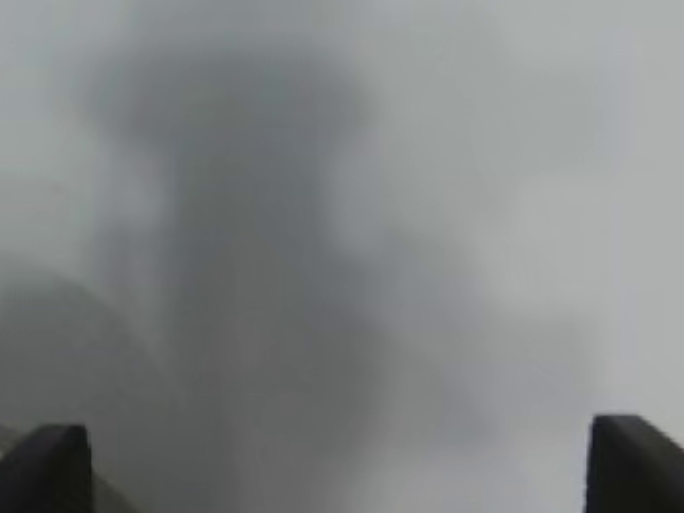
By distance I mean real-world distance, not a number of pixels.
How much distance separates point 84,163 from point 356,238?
0.11 metres

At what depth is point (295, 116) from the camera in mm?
359

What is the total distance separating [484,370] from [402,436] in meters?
0.03

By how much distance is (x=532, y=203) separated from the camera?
1.083 feet

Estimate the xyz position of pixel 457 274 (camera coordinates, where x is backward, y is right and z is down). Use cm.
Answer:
(-33.3, 3.7, 0.6)

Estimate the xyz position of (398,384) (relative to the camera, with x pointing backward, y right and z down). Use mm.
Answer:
(-331, 18, 41)

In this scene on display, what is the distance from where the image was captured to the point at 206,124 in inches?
14.45

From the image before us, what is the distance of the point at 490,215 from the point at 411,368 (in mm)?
55

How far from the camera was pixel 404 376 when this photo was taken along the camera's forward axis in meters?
0.33

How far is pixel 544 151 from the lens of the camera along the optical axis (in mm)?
332

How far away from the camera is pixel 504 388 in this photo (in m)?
0.32

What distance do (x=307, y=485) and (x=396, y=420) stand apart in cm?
3.6

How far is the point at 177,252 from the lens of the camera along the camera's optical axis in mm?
360

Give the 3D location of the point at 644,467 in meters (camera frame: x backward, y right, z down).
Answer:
(-0.105, 0.030, 0.021)

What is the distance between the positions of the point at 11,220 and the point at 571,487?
0.22 m

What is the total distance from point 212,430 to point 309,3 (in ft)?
0.50

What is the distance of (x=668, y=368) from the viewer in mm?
310

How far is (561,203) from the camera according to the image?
0.33 m
